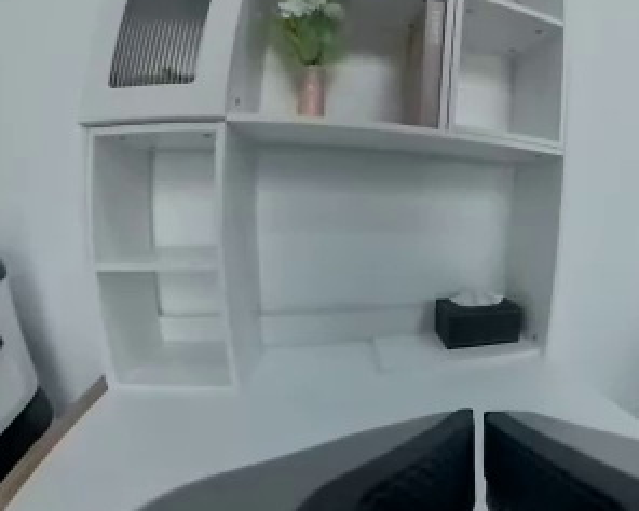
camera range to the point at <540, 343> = 64.6 cm
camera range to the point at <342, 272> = 85.9 cm
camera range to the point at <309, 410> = 58.1 cm
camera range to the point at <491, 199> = 79.5 cm
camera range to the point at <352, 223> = 83.7 cm
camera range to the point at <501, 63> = 72.8 cm
